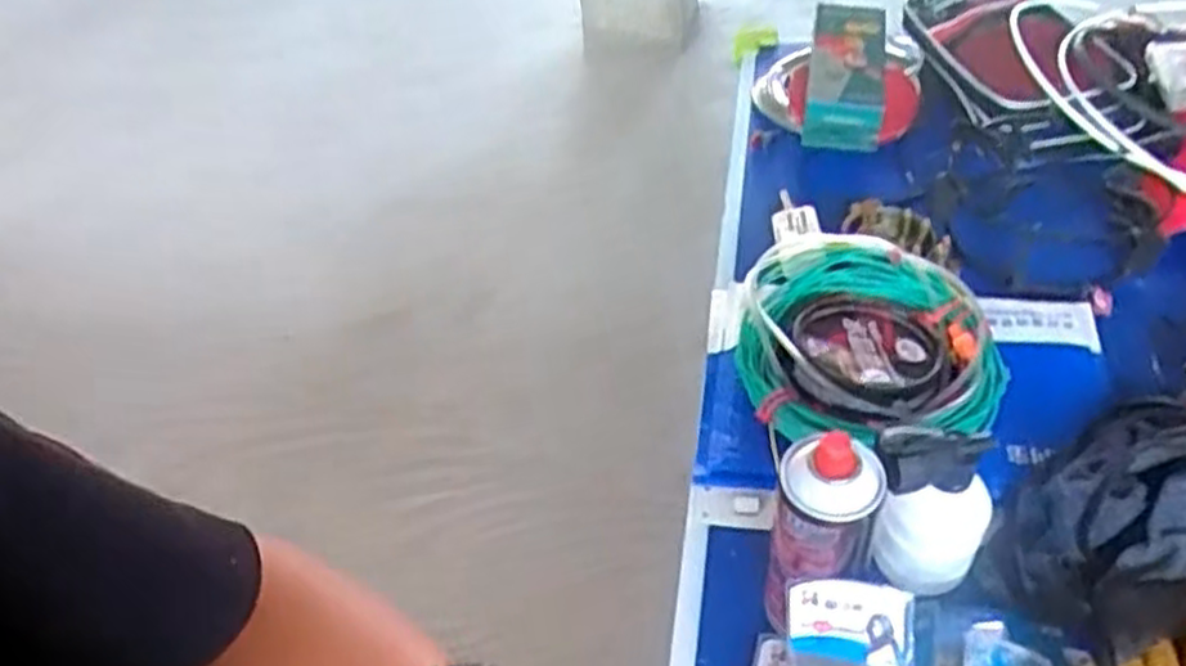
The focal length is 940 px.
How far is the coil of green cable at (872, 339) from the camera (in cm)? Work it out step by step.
Endpoints: (735, 366), (1006, 366)
True span ≈ 23.4 cm
Span in the image = 1006 − 735 = 271 px
Distance from the camera = focal length × true span ÷ span in the image = 940 × 23.4 ÷ 271 = 81.2 cm
